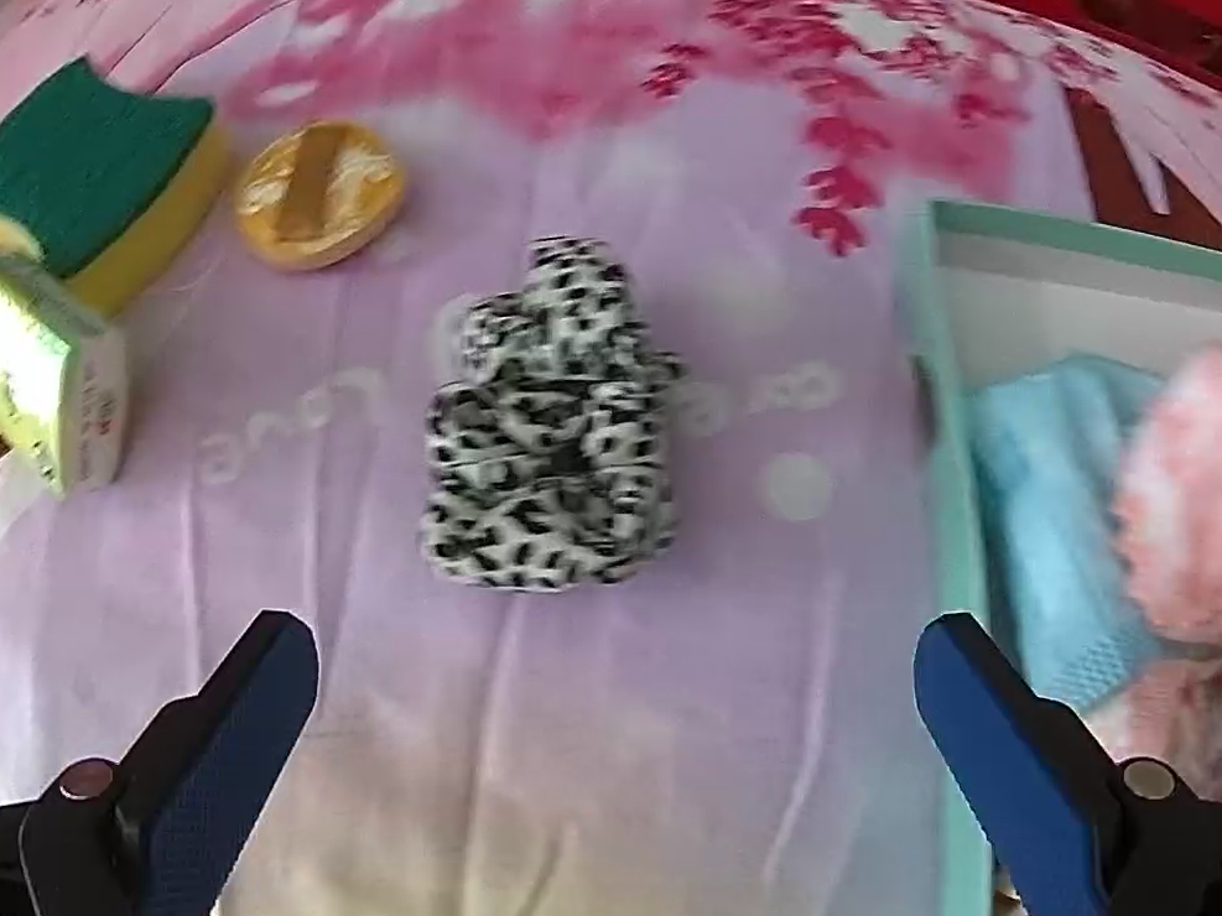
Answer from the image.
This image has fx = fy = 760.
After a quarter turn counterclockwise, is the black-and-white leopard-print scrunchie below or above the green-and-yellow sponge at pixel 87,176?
above
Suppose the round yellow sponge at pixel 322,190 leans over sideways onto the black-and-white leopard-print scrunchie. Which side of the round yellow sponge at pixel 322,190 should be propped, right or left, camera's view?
right
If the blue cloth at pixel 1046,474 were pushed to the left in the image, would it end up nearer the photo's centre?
yes
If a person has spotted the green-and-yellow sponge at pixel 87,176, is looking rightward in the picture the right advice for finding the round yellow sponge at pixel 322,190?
yes
